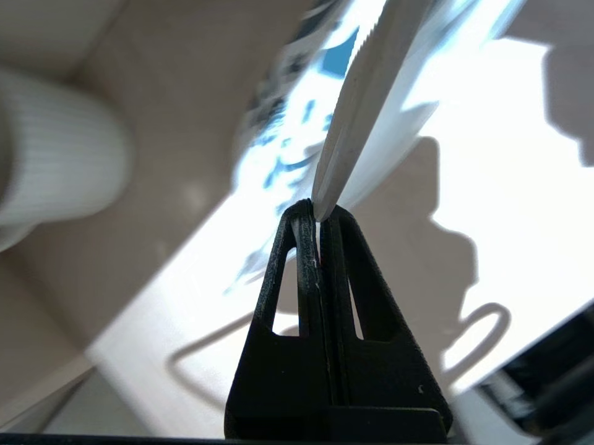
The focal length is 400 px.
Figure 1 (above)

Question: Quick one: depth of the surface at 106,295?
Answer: roughly 32 centimeters

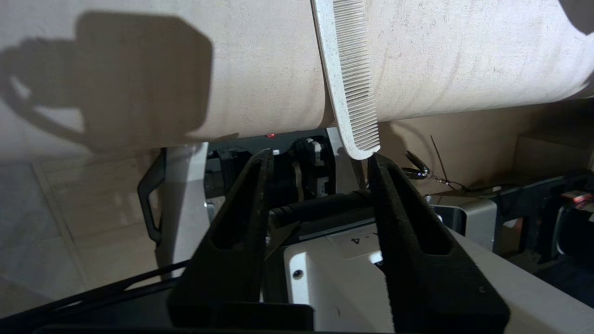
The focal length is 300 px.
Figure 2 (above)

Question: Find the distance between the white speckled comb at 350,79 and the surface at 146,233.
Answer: roughly 90 centimeters

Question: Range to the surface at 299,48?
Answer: roughly 15 centimeters

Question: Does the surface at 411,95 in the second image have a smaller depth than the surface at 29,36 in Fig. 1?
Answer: yes

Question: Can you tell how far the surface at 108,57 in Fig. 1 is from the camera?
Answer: roughly 28 centimeters

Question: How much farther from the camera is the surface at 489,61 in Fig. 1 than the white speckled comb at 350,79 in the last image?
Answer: 7 centimeters

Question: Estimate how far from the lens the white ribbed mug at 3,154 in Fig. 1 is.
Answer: roughly 24 centimeters

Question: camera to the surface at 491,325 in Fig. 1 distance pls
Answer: roughly 25 centimeters

